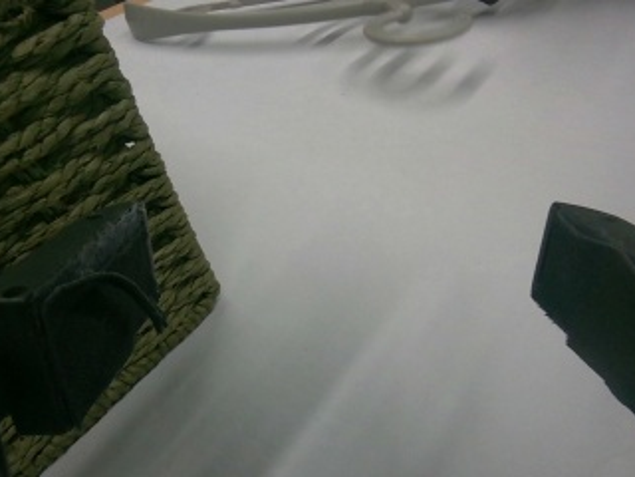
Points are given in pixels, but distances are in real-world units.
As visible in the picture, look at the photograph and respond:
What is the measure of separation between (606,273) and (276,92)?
0.24m

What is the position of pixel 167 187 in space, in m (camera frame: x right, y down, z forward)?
(-0.045, -0.015, 0.127)

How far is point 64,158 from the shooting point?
0.330ft

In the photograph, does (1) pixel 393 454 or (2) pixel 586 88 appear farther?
(2) pixel 586 88

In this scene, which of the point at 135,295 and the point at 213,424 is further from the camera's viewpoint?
the point at 213,424

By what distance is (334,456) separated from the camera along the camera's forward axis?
0.12m

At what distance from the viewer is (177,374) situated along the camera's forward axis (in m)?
0.15

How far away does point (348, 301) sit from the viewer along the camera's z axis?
0.527ft

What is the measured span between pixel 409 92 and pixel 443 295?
5.96 inches

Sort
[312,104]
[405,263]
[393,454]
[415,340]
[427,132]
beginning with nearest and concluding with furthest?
[393,454] → [415,340] → [405,263] → [427,132] → [312,104]

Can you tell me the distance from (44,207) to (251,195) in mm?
112

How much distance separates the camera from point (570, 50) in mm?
283

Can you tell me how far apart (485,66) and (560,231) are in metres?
0.23

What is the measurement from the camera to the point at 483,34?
12.29 inches

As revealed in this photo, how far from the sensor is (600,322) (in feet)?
0.25

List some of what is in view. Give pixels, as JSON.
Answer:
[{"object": "hanger", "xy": [292, 12]}]

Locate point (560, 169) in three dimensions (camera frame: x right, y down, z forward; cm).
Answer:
(11.3, -3.2, 20.0)

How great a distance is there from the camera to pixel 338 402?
0.13m
